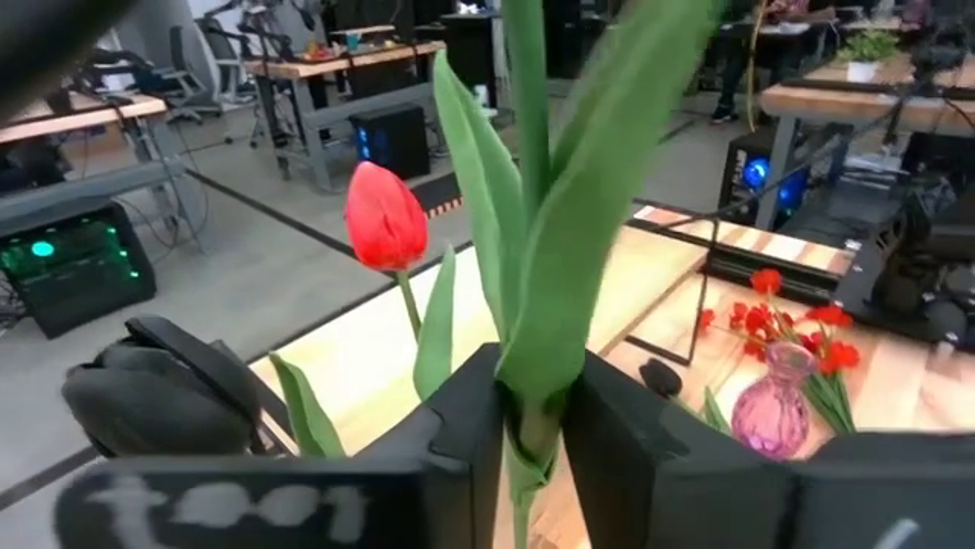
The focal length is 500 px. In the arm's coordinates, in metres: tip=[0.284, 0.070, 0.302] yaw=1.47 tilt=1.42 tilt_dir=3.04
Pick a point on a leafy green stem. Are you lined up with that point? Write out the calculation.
Leafy green stem: at (533, 383)
Going straight down, the gripper lands: below the image
Offset right in the image ~ -0.002 m
Offset up in the image ~ -0.016 m (measured in the arm's xy plane; from this camera angle, the point appears above the landing spot)
Image right, in the arm's axes = (cos(yaw), sin(yaw)) = (cos(1.47), sin(1.47)) = (0.101, 0.995)
Image up, in the arm's axes = (-sin(yaw), cos(yaw)) = (-0.995, 0.101)
Move = offset right * image right + offset up * image up = -0.002 * (0.101, 0.995) + (-0.016) * (-0.995, 0.101) = (0.016, -0.004) m
New position = tip + move = (0.284, 0.070) + (0.016, -0.004) = (0.300, 0.066) m
Length of the move = sqrt(0.016**2 + (-0.004)**2) = 0.016 m
Lined up (within 0.02 m)? 0.016 < 0.02, so yes
